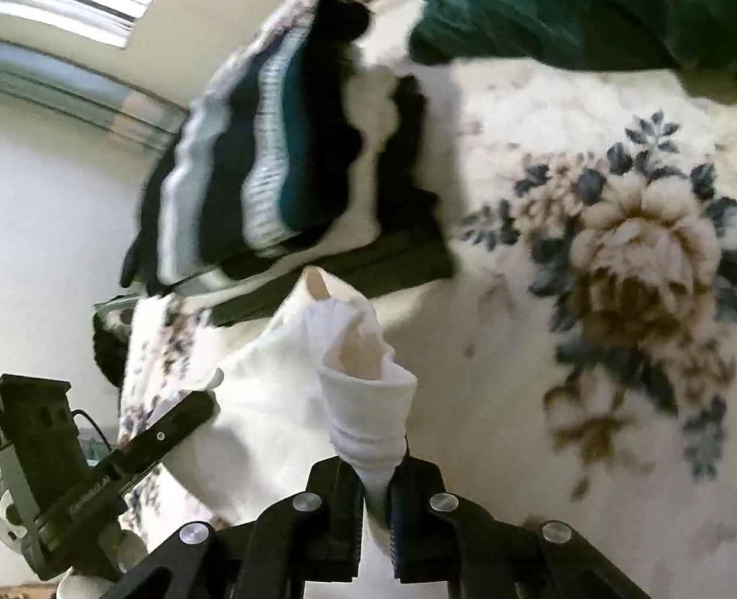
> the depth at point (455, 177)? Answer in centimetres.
I'd say 26.0 cm.
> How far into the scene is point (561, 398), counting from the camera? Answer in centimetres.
Looks like 16.6 cm.
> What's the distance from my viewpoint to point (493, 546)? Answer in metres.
The camera is 0.056 m from point (493, 546).
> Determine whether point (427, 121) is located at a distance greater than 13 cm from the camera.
Yes.
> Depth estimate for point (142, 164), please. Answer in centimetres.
It's roughly 160.5 cm from the lens.
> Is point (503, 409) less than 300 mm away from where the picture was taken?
Yes.
